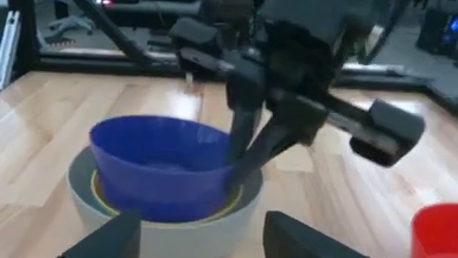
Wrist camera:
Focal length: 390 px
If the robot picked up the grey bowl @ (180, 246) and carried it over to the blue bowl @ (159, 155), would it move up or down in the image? Up.
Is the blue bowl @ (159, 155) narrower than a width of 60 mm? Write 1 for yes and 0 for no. 0
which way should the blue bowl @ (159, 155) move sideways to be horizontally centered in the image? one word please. Right.
